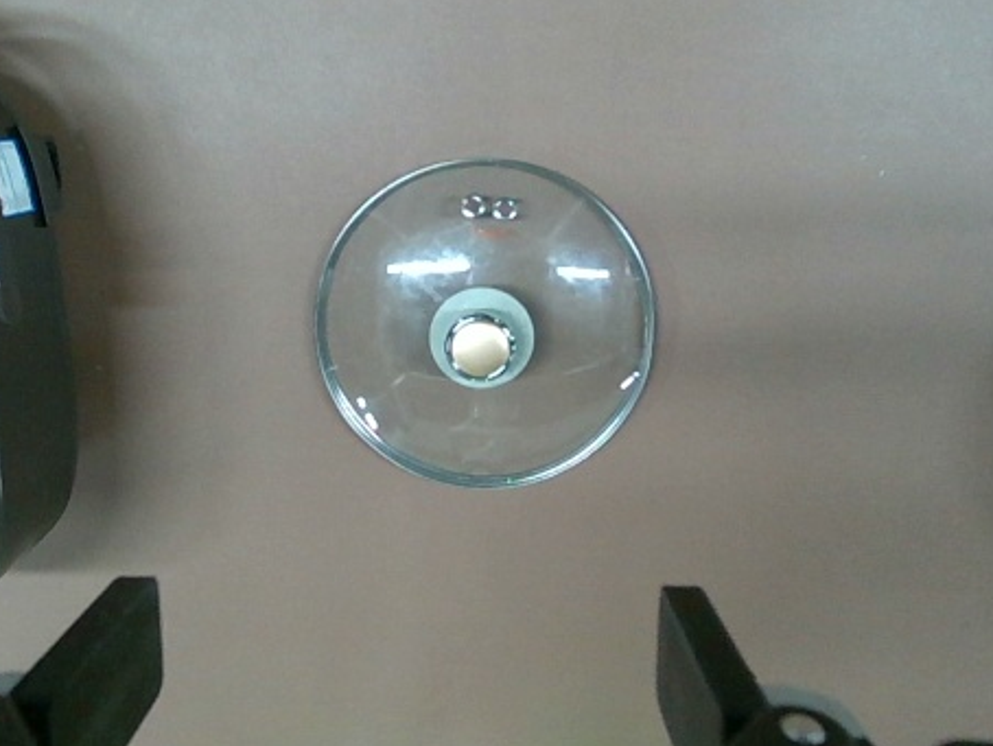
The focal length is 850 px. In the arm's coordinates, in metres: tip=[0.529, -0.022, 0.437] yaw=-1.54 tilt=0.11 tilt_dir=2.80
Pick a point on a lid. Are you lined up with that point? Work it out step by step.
Lid: pixel (488, 311)
Going straight down, the gripper lands at: (474, 281)
Error right in the picture ≈ 0.010 m
Error up in the picture ≈ -0.013 m
Picture right, in the arm's axes = (cos(yaw), sin(yaw)) = (cos(-1.54), sin(-1.54)) = (0.031, -1.000)
Picture up, in the arm's axes = (-sin(yaw), cos(yaw)) = (1.000, 0.031)
Move = error right × picture right + error up × picture up = 0.010 × (0.031, -1.000) + (-0.013) × (1.000, 0.031) = (-0.013, -0.010) m
Target = tip + move = (0.529, -0.022) + (-0.013, -0.010) = (0.516, -0.032) m
Distance to move = √((-0.013)² + (-0.010)²) = 0.016 m
Lined up (within 0.02 m)? 0.016 < 0.02, so yes
